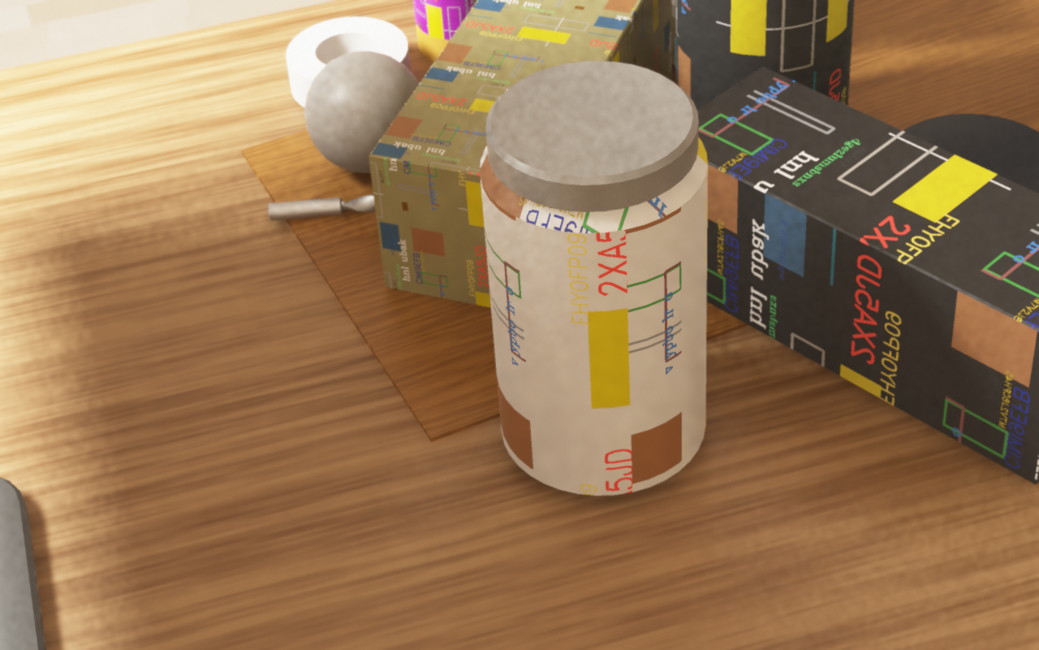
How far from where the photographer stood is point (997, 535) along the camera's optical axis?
755 mm

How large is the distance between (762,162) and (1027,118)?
203mm

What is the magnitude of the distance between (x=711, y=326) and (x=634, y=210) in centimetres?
17.2

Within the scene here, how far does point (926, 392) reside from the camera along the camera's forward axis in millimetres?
788

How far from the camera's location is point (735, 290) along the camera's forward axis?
33.21 inches

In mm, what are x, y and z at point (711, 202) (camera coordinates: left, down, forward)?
(-79, -50, 826)

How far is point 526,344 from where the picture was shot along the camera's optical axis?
2.408 ft

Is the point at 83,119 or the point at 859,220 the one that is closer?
the point at 859,220

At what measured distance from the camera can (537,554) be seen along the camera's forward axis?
76.0 centimetres

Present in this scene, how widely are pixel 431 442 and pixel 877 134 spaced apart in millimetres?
222

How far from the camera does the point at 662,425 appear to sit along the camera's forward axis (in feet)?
2.48

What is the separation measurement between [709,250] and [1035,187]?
0.469 ft

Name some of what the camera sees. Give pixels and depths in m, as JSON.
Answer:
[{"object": "ball", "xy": [355, 106], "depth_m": 0.908}]

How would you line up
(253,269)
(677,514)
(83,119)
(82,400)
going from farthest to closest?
(83,119) → (253,269) → (82,400) → (677,514)

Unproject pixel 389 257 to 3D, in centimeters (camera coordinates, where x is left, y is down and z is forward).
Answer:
(5.6, -2.9, 86.9)

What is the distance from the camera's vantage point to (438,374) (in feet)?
2.75

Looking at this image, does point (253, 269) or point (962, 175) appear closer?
point (962, 175)

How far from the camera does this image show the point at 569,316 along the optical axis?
71.3 centimetres
